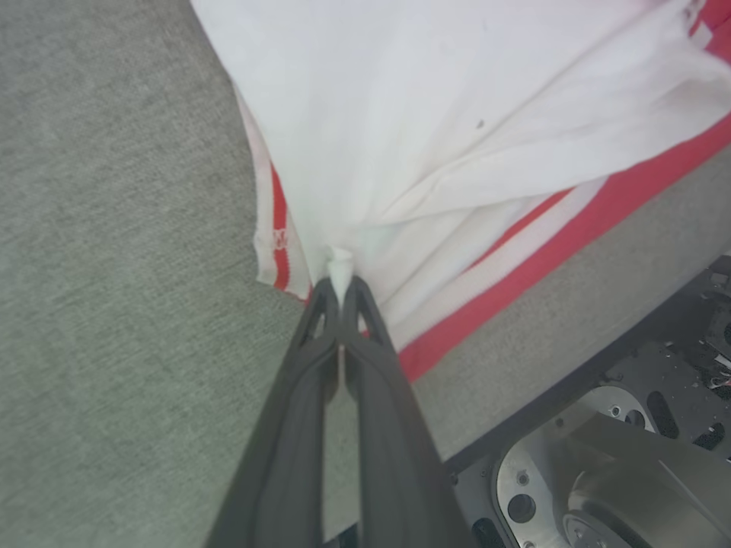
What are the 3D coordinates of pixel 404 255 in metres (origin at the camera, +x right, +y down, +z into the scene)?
(0.012, -0.006, 0.118)

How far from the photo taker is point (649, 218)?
0.497 ft

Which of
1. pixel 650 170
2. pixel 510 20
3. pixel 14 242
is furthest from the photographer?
pixel 650 170

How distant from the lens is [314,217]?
0.112 metres

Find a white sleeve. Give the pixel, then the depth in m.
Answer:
(449,129), 0.114 m

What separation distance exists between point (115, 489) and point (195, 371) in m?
0.042

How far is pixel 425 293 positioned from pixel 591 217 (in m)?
0.072

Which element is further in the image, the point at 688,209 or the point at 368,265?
the point at 688,209

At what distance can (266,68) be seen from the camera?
0.104 m

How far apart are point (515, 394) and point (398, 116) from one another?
115mm

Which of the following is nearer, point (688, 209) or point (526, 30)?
point (526, 30)

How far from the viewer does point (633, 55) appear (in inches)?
4.81

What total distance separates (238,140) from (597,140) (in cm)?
11.6

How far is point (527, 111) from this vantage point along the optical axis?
0.389 ft

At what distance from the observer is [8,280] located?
96 millimetres

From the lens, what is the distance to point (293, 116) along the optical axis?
107mm

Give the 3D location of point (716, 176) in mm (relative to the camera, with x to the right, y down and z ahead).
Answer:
(153, -42, 159)

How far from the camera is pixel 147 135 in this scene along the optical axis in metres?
0.102
